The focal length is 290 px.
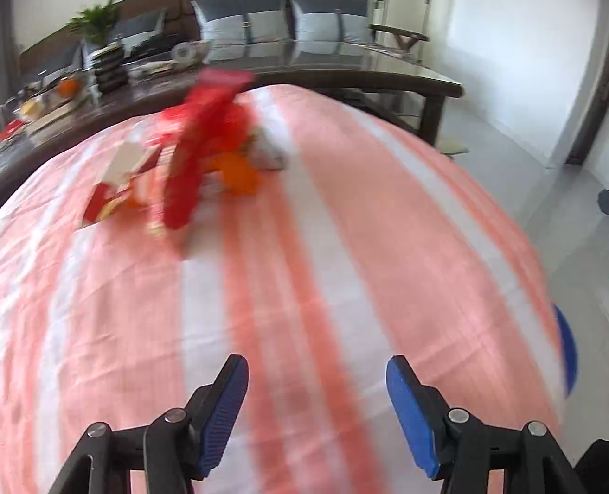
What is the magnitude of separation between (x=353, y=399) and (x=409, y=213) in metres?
0.14

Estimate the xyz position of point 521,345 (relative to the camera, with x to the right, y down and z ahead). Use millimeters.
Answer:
(131, 55, 127)

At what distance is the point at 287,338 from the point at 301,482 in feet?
0.24

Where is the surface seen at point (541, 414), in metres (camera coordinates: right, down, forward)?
(0.134, 0.089, 0.096)

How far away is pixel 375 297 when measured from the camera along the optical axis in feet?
0.52

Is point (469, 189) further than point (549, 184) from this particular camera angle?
No

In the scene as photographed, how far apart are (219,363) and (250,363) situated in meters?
0.02

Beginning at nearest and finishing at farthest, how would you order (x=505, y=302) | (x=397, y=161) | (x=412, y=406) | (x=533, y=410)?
1. (x=412, y=406)
2. (x=533, y=410)
3. (x=505, y=302)
4. (x=397, y=161)

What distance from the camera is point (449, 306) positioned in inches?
5.95

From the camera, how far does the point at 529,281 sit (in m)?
0.16

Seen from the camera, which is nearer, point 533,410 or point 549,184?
point 533,410

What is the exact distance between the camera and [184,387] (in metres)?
0.12

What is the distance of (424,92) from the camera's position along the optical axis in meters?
0.56

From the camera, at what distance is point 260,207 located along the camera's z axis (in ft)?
0.69

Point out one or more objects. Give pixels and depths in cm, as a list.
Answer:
- pink-and-white striped tablecloth (321, 288): 16.1 cm
- long red wrapper (203, 148): 16.5 cm
- red-and-white carton (119, 181): 19.1 cm
- orange wrapper (238, 174): 19.1 cm

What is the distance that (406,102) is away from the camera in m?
0.84

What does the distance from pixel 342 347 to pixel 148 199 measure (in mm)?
169

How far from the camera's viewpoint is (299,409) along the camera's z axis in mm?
113
